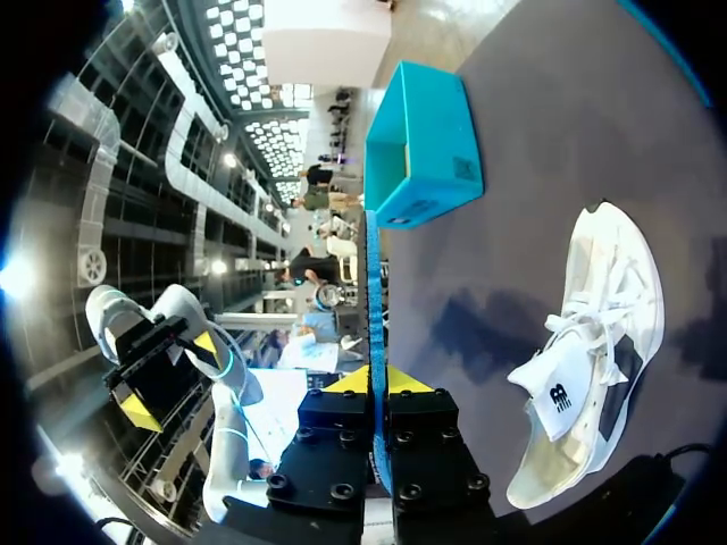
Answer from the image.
Need depth of point (401, 286) from the camera.
808 mm

Estimate the camera's range to point (523, 315).
293 mm

How far away from the viewer does point (265, 132) sit?
5786 mm

What is the distance between the camera and point (546, 111)?
200 mm

I'd like to know which is nearer the camera: point (548, 403) or point (239, 216).
point (548, 403)

